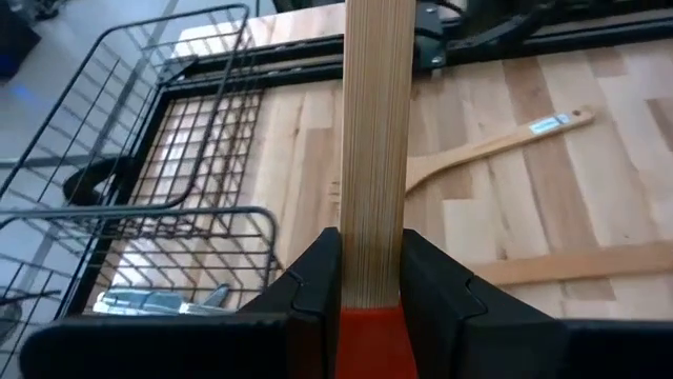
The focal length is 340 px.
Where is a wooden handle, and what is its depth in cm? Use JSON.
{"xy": [424, 166], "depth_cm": 38.8}
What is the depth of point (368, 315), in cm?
9.8
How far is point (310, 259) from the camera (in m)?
0.083
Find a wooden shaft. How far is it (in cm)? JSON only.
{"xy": [380, 19], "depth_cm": 9.0}
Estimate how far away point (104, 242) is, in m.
0.426
